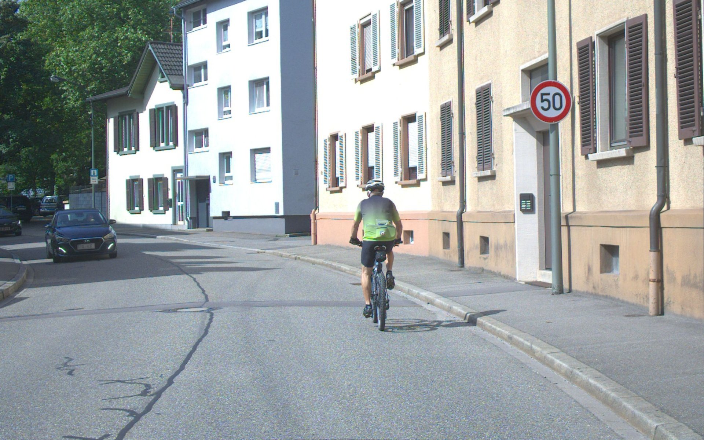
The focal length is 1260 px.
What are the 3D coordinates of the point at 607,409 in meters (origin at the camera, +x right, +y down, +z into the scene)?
(1.89, 1.41, 9.22)

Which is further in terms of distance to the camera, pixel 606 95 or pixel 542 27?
pixel 542 27

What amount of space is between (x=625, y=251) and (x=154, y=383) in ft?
25.0

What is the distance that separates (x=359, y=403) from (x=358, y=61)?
85.6 ft

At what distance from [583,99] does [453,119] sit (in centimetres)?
940

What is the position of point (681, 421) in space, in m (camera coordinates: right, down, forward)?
(2.13, 1.32, 8.08)

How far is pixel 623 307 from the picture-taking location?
15.3 metres

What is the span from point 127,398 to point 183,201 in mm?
49381

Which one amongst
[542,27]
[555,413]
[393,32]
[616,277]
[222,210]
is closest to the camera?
[555,413]

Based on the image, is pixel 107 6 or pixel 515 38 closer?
pixel 515 38

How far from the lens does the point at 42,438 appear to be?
27.0 feet

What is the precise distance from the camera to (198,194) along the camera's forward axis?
5706cm

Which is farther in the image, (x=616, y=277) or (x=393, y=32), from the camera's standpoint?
(x=393, y=32)

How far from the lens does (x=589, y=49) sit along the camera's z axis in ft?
55.8

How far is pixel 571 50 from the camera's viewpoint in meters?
17.9

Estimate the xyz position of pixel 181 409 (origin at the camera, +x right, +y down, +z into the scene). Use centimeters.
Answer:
(-123, 140, 914)

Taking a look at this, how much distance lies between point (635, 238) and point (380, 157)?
18.6 meters

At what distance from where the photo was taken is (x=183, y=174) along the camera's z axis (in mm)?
58802

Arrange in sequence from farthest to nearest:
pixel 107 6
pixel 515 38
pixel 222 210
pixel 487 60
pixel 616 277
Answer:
pixel 107 6
pixel 222 210
pixel 487 60
pixel 515 38
pixel 616 277

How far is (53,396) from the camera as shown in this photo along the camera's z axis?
400 inches

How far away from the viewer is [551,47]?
1897cm

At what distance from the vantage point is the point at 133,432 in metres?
8.37

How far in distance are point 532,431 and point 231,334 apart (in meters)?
6.34
